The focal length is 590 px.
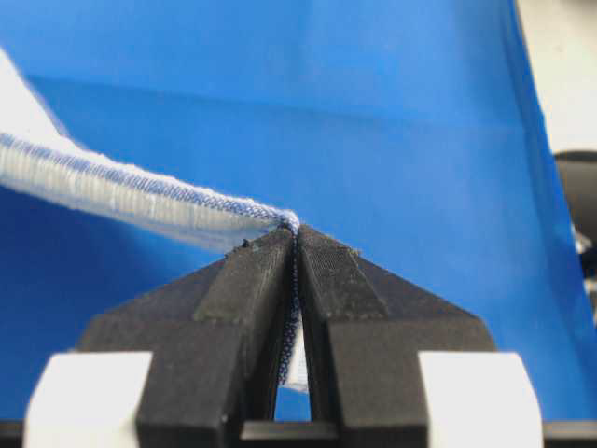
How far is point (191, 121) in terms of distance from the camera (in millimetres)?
358

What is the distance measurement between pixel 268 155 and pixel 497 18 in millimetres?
230

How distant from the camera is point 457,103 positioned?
0.417 meters

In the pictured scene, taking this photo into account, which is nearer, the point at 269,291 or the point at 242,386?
the point at 242,386

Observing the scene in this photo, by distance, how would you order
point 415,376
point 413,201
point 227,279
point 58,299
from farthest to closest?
point 413,201 > point 58,299 > point 227,279 > point 415,376

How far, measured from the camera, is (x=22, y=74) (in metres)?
0.341

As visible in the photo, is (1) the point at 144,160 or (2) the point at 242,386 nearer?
(2) the point at 242,386

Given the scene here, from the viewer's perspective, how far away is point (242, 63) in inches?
15.17

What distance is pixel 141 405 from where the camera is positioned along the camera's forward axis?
0.073m

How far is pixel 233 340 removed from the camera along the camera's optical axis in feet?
0.291

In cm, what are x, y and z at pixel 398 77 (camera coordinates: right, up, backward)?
(7.7, 10.0, -41.3)

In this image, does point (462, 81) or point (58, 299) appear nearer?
point (58, 299)

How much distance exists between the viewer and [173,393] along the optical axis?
2.95 inches

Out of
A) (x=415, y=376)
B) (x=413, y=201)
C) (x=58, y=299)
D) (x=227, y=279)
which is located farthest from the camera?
(x=413, y=201)

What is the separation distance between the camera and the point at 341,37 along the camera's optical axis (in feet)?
1.354

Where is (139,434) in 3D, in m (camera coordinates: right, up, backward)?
(-0.018, -0.026, -0.071)

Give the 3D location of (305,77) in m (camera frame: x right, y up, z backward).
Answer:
(0.012, 0.095, -0.393)

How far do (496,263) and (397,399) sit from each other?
12.78 inches

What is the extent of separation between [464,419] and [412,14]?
1.354 feet

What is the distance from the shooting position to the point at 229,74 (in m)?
0.379

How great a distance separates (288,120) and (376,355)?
0.995 feet

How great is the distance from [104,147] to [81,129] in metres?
0.017

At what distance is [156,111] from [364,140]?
13.3 cm
